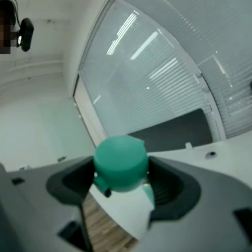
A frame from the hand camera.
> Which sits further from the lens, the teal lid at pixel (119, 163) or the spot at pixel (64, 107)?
the spot at pixel (64, 107)
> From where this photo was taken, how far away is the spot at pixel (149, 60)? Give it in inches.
20.7 inches
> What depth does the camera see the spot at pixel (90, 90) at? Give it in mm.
1239 millimetres
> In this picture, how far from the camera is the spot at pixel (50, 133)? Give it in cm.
157.6 centimetres
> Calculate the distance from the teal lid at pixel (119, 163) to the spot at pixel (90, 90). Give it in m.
1.417 metres
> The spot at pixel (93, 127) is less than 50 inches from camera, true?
no
